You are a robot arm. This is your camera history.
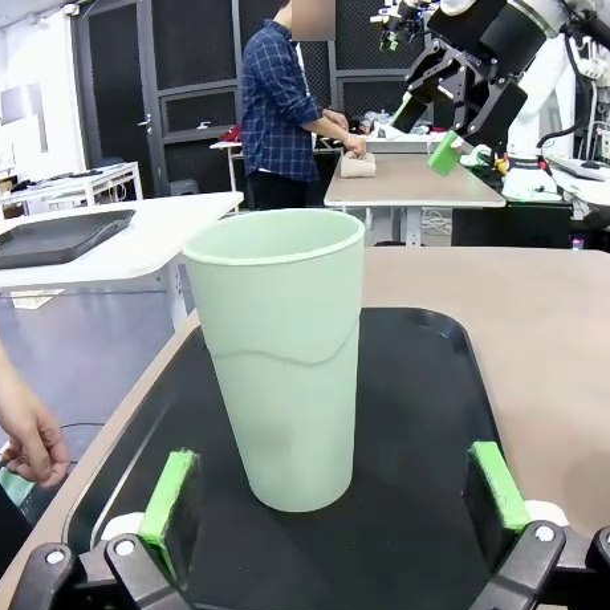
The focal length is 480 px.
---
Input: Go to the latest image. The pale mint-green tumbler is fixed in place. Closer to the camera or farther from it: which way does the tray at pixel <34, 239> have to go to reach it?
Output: Closer.
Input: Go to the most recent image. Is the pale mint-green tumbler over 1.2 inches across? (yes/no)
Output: Yes.
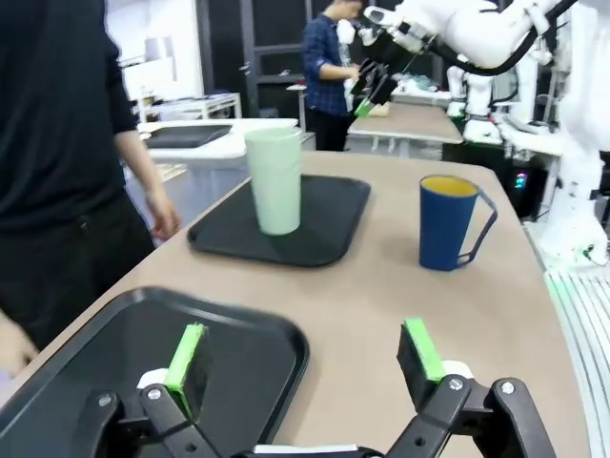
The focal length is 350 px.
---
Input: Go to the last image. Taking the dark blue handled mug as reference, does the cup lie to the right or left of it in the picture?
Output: Left.
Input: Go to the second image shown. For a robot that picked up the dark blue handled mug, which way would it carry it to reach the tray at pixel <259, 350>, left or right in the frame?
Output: Left.
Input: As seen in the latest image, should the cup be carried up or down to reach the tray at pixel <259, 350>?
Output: Down.
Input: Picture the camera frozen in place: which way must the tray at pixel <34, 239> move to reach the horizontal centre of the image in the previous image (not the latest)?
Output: Right.
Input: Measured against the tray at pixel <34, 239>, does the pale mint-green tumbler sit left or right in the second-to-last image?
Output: Right.
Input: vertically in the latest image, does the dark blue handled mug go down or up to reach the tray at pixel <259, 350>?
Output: Down.
